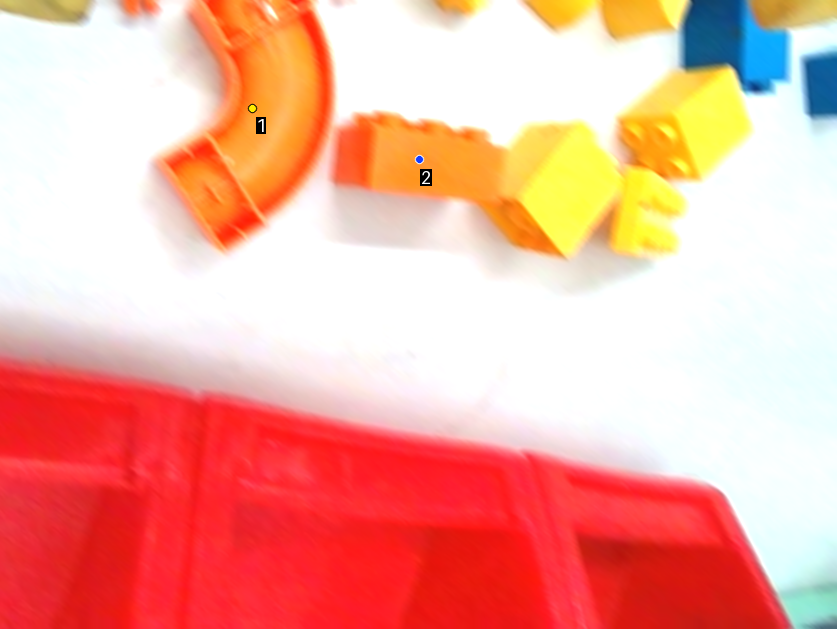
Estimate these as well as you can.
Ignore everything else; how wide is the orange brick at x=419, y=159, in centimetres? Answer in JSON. {"estimate_cm": 2.4}
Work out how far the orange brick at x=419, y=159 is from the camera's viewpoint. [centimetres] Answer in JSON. {"estimate_cm": 20.1}
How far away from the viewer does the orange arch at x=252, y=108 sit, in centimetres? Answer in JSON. {"estimate_cm": 19.4}
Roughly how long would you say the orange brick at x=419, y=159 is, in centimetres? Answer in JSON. {"estimate_cm": 5.5}
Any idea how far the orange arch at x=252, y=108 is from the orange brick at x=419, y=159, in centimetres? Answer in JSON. {"estimate_cm": 5.2}
